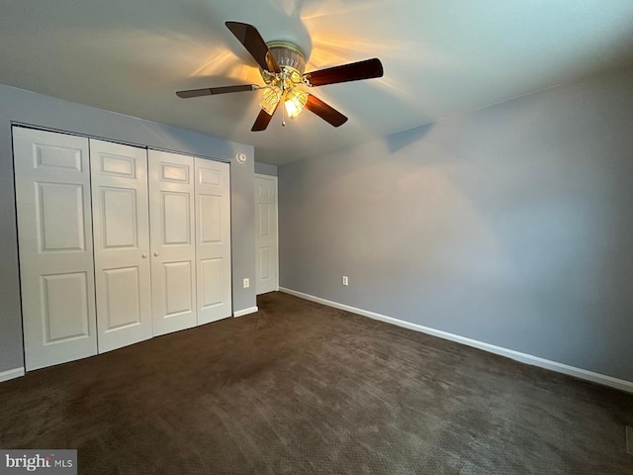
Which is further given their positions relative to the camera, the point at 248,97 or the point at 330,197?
the point at 330,197

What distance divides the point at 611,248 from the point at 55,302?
4.46 metres

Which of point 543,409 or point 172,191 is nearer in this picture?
point 543,409

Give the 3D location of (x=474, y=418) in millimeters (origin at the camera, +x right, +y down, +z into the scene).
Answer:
(1005, 1149, 1595)

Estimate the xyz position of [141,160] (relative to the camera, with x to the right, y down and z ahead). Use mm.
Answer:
(-1803, -792, 2586)

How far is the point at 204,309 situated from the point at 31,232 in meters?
1.69

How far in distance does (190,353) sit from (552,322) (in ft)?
10.5

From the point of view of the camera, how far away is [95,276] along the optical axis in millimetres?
2348

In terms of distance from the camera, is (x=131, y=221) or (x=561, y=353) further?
(x=131, y=221)

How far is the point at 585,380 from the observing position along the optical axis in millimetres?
1942

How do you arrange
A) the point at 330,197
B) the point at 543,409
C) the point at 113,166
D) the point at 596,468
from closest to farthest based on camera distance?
the point at 596,468 < the point at 543,409 < the point at 113,166 < the point at 330,197

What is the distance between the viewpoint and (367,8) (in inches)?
49.4

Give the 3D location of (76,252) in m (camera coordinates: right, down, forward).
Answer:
(-2.16, 0.14, 2.25)

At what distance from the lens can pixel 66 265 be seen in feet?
7.27

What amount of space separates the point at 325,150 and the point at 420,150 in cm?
135

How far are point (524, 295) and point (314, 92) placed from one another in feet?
8.20

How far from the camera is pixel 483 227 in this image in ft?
7.86

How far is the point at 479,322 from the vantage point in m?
2.47

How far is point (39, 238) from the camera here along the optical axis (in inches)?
82.4

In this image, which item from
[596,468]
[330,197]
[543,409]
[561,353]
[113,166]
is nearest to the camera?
[596,468]

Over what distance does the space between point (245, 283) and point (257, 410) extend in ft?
6.39

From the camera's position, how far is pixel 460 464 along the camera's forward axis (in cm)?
129

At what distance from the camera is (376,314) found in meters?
3.26
